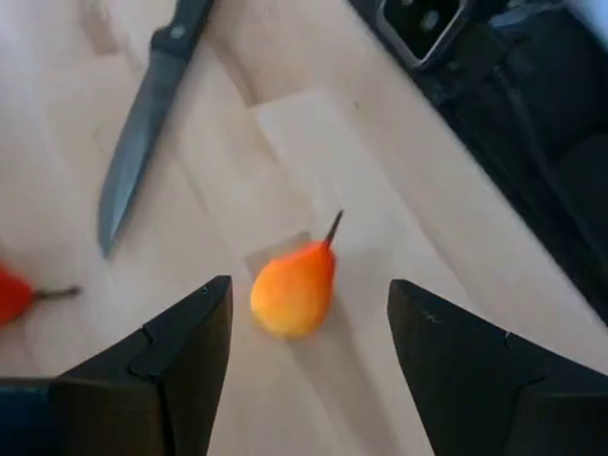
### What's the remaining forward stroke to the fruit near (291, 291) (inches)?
1.4 in

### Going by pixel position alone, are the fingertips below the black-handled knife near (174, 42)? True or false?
true

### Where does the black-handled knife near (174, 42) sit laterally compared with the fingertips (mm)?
left: 61 mm

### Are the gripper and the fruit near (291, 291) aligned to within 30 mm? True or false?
true

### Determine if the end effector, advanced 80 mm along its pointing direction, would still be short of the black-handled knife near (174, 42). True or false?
true

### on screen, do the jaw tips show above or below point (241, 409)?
above

